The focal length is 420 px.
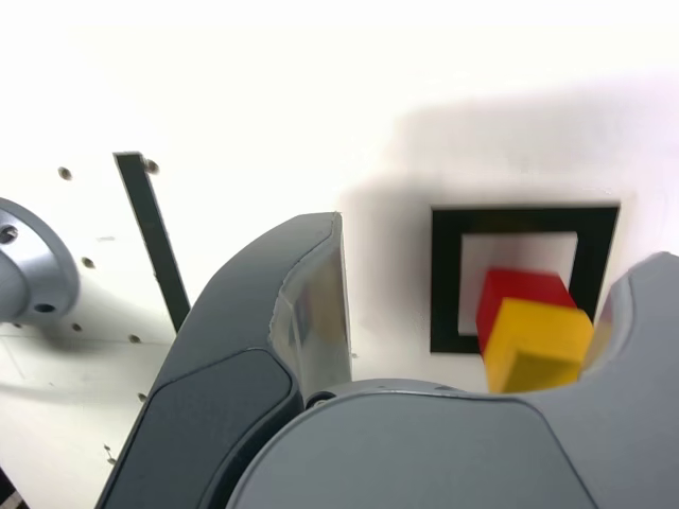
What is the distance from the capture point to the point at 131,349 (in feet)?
1.096

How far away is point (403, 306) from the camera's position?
0.881 feet

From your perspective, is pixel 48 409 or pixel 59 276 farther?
pixel 48 409

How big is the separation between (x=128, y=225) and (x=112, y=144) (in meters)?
0.054

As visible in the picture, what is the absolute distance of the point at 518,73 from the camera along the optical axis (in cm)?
19.6

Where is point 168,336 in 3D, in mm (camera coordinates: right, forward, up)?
(-130, 320, -63)

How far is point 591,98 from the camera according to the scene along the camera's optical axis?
19.5 cm

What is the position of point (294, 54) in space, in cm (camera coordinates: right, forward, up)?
(-2.1, 21.0, 10.2)

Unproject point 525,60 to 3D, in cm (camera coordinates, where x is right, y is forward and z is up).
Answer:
(8.9, 19.3, 9.1)

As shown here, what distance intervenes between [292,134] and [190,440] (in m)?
0.192

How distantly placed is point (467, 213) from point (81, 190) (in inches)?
9.68

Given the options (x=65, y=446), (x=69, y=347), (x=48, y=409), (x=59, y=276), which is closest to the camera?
(x=59, y=276)

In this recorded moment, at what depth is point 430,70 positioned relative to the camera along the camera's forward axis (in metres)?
0.202

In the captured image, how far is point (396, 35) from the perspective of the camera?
198mm

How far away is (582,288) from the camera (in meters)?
0.241

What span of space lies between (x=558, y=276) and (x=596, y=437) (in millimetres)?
207

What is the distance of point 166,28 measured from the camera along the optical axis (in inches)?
8.46

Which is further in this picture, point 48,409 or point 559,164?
point 48,409

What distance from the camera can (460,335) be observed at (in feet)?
0.889

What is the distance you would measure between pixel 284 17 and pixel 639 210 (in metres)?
0.207

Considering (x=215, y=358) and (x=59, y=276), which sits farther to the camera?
(x=59, y=276)

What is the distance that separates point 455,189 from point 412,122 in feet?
0.143

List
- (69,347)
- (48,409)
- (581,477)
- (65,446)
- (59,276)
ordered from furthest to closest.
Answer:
(65,446) → (48,409) → (69,347) → (59,276) → (581,477)
